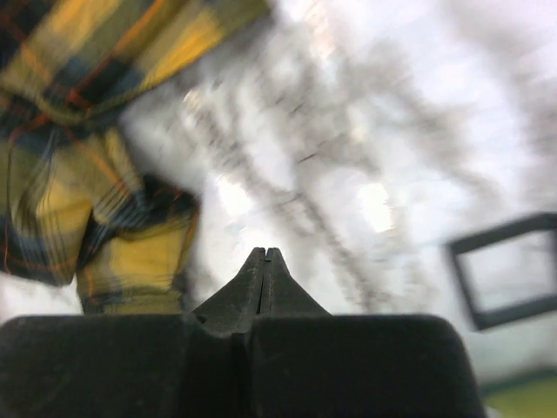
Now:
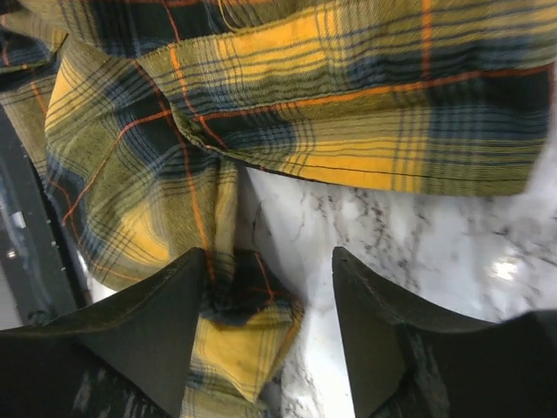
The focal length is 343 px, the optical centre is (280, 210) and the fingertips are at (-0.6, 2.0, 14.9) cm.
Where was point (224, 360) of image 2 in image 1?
[139, 263]
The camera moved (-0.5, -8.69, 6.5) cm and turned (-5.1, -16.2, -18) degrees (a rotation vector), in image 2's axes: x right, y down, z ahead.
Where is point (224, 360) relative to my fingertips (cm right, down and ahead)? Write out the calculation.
Match in image 1: (139, 263)
Lens distortion: small
Corrected for the turn = (139, 263) rotated by (5.1, 16.2, 18) degrees = (238, 202)
Parallax in y = 202 − 360 = -158 px
Pixels from centre = 202 − 210 = -8 px
Depth = (focal length × move down − pixels from centre × move ahead) / parallax = (343 × (-8.69) − (-8) × 6.5) / (-158) = (-2980.67 − (-52)) / (-158) = -2928.67 / (-158) = 18.5 cm
Right of the camera = (x − centre x) × depth / focal length = (224 − 280) × 18.5 / 343 = -3.0 cm
Down from the camera = (y − centre y) × depth / focal length = (360 − 210) × 18.5 / 343 = 8.1 cm
Offset = (right, down, depth) − fingertips = (-3.0, 8.1, 18.5) − (-0.6, 2.0, 14.9) = (-2.4, 6.1, 3.6) cm
Is that point where the fingertips would close? no
